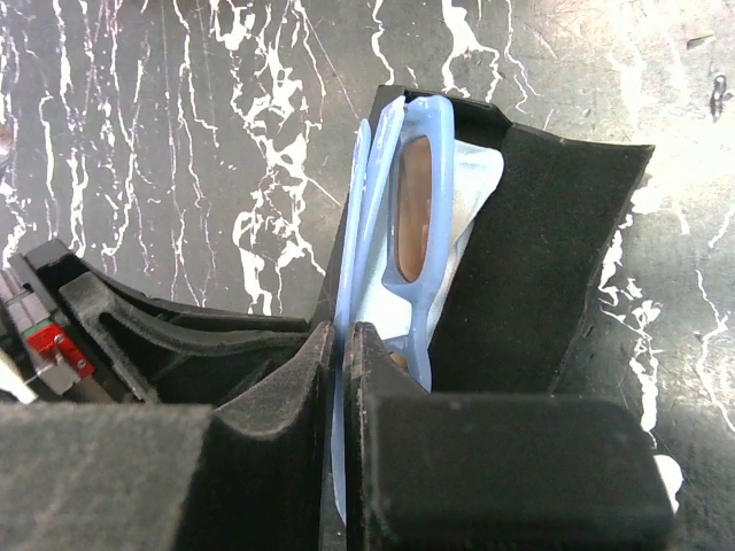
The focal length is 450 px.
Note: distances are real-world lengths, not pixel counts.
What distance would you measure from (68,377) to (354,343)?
7.7cm

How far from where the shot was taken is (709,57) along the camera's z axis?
0.144 metres

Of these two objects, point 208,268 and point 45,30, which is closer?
point 208,268

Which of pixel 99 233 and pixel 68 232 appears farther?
pixel 68 232

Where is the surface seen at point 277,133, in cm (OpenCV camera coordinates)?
(-4.9, -7.8, 24.1)

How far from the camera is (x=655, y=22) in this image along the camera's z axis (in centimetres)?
15.1

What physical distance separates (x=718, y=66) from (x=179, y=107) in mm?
271

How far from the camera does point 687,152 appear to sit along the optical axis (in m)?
0.149

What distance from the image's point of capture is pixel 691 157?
14.8cm

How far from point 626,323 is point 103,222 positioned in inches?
13.51

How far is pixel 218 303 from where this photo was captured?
274mm

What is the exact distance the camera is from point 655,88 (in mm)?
152

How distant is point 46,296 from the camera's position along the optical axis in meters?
0.130

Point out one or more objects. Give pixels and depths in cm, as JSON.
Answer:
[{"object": "sunglasses", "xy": [404, 219], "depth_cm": 15.3}, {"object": "open black case", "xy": [540, 264], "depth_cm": 17.6}]

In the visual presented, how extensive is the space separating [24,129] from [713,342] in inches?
19.90

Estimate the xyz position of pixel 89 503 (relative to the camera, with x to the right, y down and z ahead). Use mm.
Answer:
(-19, 15, 30)

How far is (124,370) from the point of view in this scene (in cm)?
13.5
